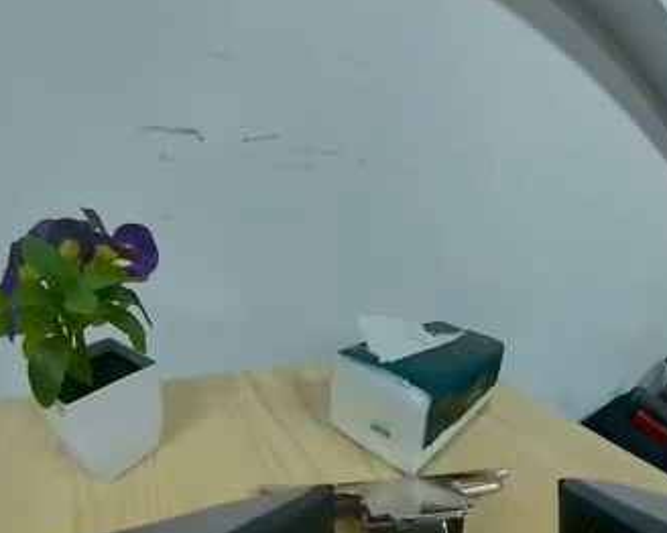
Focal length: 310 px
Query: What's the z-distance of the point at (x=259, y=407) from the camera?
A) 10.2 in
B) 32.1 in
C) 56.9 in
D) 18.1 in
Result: A
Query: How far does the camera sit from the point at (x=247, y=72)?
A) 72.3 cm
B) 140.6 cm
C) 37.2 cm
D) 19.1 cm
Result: C
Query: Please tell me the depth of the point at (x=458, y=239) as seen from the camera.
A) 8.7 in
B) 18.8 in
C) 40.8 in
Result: B
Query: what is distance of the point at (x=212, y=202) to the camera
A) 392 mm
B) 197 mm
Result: A
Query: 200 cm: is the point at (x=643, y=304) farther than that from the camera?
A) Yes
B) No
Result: B
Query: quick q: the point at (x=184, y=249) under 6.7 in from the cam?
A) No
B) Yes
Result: A
